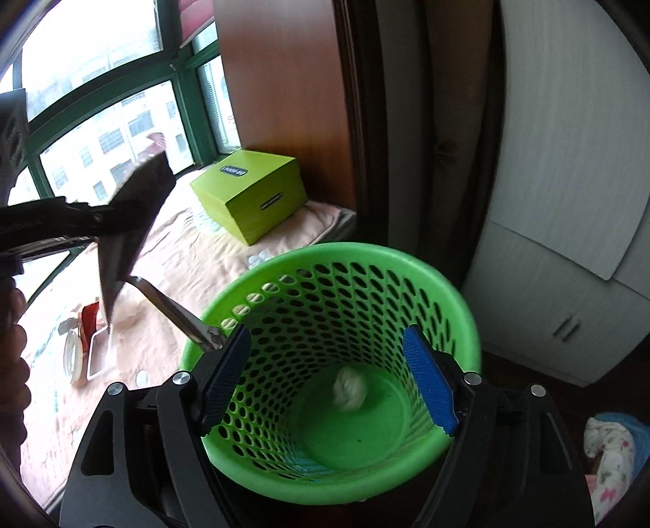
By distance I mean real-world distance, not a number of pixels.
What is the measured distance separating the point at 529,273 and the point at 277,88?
674mm

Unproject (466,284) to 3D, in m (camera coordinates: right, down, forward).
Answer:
(0.392, 0.062, 0.627)

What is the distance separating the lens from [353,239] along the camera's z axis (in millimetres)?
437

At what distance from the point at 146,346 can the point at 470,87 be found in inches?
30.13

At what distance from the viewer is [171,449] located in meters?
0.039

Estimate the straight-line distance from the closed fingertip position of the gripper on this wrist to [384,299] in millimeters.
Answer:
191

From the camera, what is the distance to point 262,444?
0.211 metres

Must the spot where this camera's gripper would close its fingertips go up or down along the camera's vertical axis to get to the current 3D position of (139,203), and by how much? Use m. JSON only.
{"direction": "up", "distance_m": 0.072}

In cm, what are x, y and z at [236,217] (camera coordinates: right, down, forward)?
(-13.5, -6.7, 35.4)

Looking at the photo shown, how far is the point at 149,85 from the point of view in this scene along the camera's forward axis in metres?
0.534

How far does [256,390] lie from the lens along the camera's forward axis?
29.4cm

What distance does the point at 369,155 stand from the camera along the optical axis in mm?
367

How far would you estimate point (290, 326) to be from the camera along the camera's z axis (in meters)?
0.345

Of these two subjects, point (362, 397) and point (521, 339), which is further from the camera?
point (521, 339)

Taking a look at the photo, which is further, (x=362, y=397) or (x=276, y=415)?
(x=362, y=397)

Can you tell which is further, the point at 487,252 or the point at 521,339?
the point at 521,339

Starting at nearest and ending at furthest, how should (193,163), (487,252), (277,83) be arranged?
(277,83) → (487,252) → (193,163)

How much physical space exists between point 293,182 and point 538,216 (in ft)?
1.639

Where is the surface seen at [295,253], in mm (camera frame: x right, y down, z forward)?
(-39, -11, 312)

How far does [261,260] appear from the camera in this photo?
0.364m

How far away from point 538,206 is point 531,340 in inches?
17.94

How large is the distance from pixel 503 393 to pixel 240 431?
0.773 ft

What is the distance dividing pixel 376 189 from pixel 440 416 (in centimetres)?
39.7

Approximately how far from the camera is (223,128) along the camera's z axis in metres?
0.831

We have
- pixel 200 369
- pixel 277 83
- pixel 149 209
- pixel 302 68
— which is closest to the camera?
pixel 200 369

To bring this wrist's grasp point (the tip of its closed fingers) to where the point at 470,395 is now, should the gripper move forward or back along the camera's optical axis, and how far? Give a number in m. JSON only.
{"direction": "back", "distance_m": 0.066}

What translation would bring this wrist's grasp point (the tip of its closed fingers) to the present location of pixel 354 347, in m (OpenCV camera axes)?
(0.044, 0.102, 0.263)
